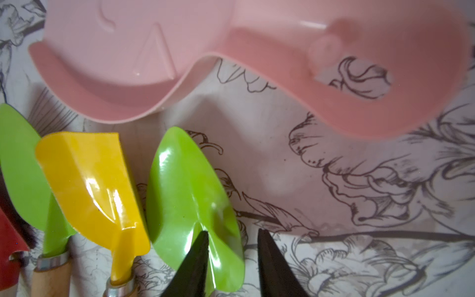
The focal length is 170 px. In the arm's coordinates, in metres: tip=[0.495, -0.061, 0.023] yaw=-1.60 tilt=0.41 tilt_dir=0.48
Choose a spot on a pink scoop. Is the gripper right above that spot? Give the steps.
Pink scoop: pixel (154, 51)
Going straight down, the gripper lands at: (235, 237)
Error right in the image ≈ -0.050 m
Error up in the image ≈ 0.102 m
Image right, in the arm's axes = (cos(yaw), sin(yaw)) = (cos(-1.60), sin(-1.60)) = (-0.029, -1.000)
Image up, in the arm's axes = (-sin(yaw), cos(yaw)) = (1.000, -0.029)
Move = error right · image right + error up · image up = -0.050 · (-0.029, -1.000) + 0.102 · (1.000, -0.029) = (0.103, 0.047) m
Goal = tip + move = (0.495, -0.061) + (0.103, 0.047) = (0.598, -0.014) m
Length of the move = √(0.103² + 0.047²) = 0.113 m
Lined up (within 0.02 m)? 0.113 ≥ 0.02, so no
